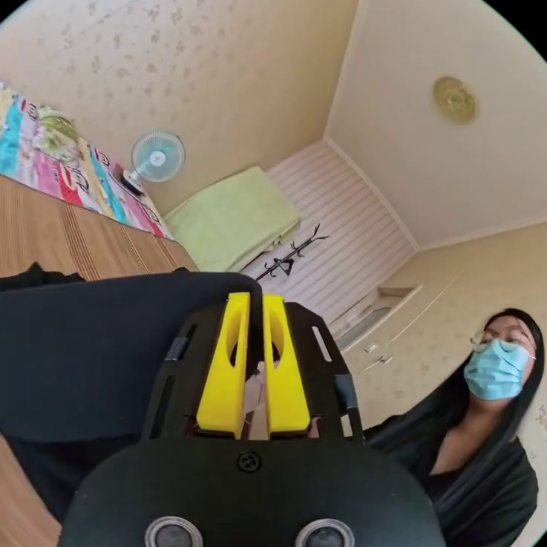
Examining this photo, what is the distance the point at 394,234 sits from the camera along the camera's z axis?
2.845m

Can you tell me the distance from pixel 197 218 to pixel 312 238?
1.428 metres

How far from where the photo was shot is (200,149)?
173.9 cm

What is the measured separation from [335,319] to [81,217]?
275.8 centimetres

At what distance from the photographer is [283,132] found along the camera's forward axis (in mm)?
2248

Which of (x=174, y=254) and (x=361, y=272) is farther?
(x=361, y=272)

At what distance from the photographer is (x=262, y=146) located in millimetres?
2263

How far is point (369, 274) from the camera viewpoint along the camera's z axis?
9.113 ft

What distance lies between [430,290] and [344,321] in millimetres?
1263

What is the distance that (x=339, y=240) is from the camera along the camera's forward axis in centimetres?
277.9

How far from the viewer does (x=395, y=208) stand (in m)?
2.777

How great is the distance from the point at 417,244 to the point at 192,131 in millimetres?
3240

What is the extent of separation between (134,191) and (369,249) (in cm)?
280.2

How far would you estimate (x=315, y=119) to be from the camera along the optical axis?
235.5 centimetres

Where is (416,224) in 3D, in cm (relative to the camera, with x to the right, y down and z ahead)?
(204.1, -74.4, 258.6)

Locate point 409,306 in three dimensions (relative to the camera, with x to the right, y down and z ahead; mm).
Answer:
(1259, 274, 1694)

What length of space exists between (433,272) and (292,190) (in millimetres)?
2036

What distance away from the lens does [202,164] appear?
76.39 inches

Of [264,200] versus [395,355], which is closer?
[395,355]

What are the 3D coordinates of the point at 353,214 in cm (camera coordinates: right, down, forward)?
(113.5, -85.4, 282.2)

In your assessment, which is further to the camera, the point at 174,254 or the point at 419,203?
the point at 419,203
